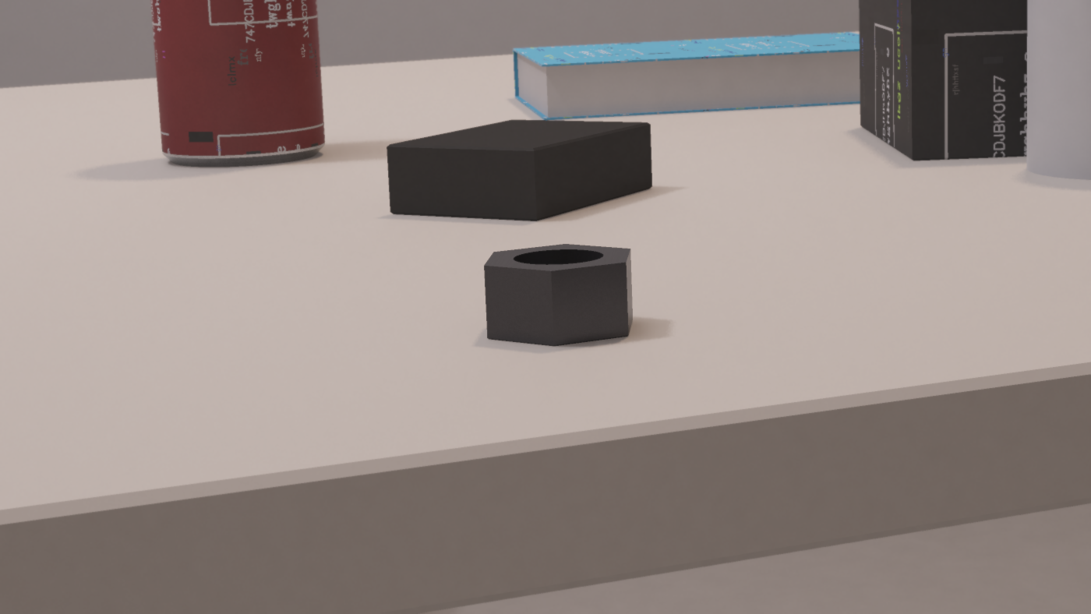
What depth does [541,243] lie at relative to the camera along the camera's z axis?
60.0 cm

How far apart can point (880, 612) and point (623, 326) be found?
2.32 meters

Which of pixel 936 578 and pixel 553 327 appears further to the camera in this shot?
pixel 936 578

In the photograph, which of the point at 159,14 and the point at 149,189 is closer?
the point at 149,189

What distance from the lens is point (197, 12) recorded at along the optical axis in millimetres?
804

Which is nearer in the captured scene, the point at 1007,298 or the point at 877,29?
the point at 1007,298

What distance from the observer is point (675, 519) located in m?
0.39

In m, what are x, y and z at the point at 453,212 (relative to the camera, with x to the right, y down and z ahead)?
(-0.029, -0.030, 0.657)

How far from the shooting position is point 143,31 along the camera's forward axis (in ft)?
12.35

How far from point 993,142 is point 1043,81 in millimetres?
58

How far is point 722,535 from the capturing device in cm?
39.5

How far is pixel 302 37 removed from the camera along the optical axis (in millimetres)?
821

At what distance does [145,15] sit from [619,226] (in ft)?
10.70

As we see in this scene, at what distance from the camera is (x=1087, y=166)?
26.95 inches

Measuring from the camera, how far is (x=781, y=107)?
96.2 cm

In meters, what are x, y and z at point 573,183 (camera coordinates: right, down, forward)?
(0.009, -0.039, 0.660)

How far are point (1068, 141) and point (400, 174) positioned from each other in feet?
0.73
